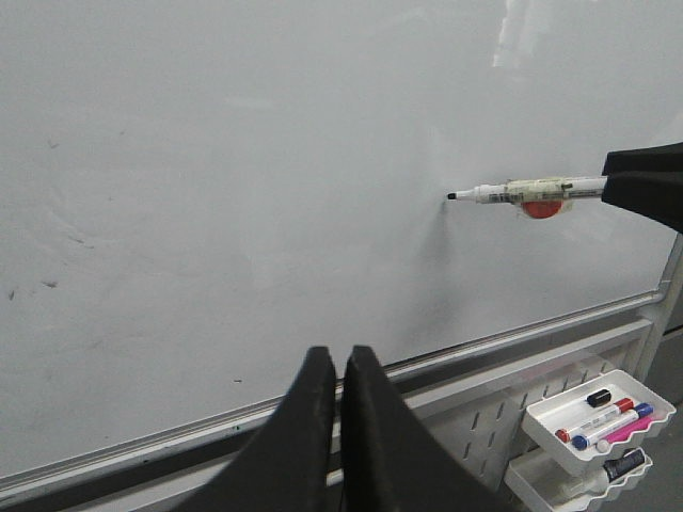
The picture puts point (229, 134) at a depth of 29.8 centimetres.
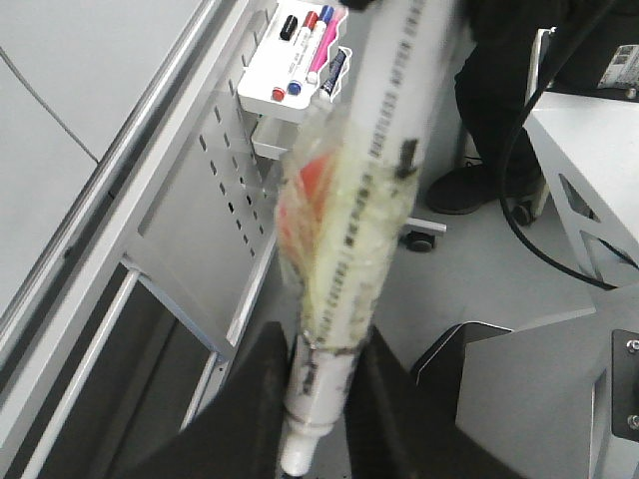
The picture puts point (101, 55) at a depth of 33.0 centimetres.
